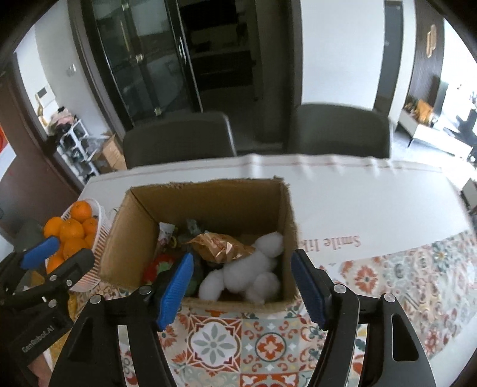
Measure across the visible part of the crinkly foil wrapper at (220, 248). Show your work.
Real size ≈ 9.1 cm
Edge pixels: (185, 243), (251, 253)
Apparent size = √((251 - 185)² + (253 - 243)²) = 67 px
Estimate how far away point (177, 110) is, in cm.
125.7
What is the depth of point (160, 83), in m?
1.050
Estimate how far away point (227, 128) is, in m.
0.448
